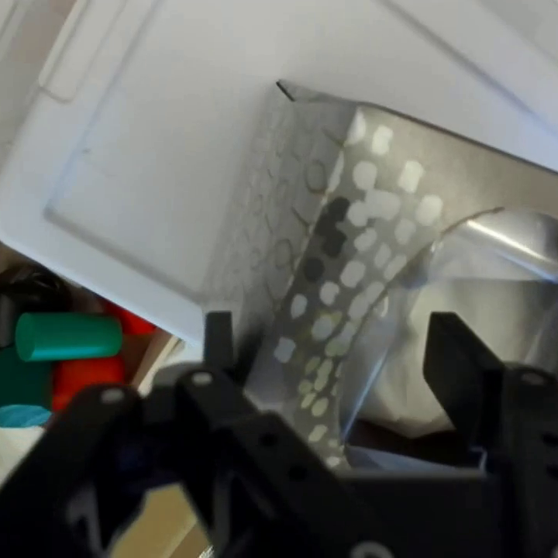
> open gripper how much for the green cylindrical block at <60, 335>? Roughly is fine.
approx. 1 in
> At what distance from the camera does the green cylindrical block at <60, 335> appear? Roughly is fine.
approx. 14 in
